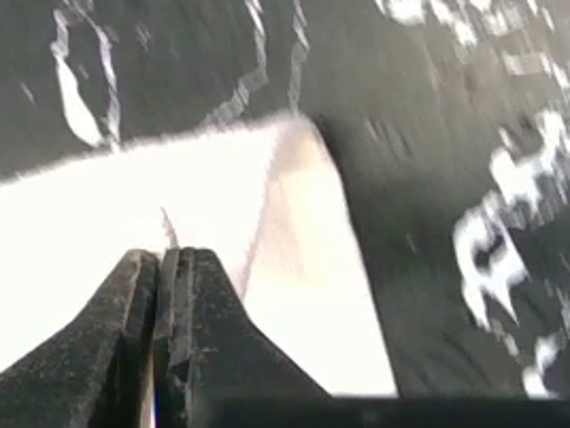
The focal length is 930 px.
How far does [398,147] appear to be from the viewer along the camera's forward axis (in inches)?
9.41

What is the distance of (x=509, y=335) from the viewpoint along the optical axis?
0.235m

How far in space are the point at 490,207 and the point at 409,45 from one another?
1.78 inches

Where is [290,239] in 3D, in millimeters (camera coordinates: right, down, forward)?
(1, 6, 233)

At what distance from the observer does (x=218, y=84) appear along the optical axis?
0.835 feet

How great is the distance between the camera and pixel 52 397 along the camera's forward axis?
8.3cm

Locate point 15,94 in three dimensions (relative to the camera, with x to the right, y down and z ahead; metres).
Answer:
(-0.083, -0.037, 0.278)

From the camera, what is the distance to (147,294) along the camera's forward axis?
0.387 feet

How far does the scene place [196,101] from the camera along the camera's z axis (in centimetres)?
25.7

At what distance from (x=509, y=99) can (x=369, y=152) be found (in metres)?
0.037

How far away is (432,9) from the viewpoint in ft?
0.761

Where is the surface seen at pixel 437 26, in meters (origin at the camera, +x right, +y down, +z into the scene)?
(0.037, -0.047, 0.232)

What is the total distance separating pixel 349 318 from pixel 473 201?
43mm

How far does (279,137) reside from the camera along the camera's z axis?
24.3 centimetres

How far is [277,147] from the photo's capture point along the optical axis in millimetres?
240
